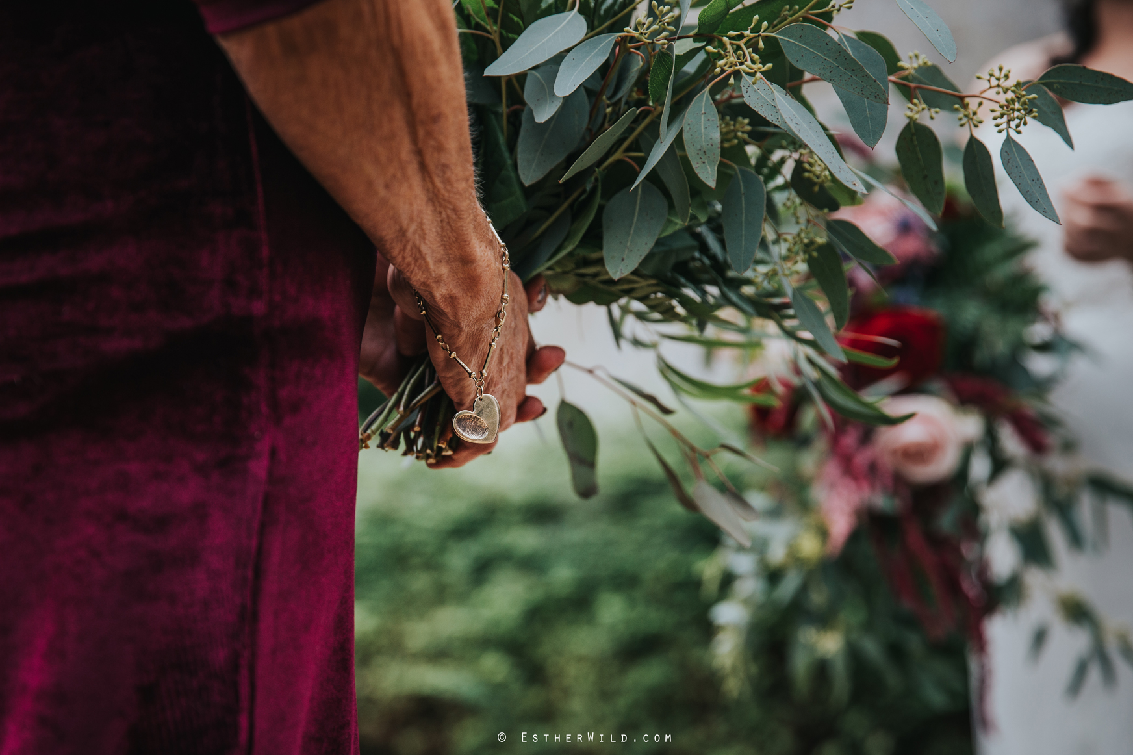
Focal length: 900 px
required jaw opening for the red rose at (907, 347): 7.8 centimetres
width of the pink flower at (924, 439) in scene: 8.2 centimetres
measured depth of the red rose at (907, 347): 70.5 centimetres
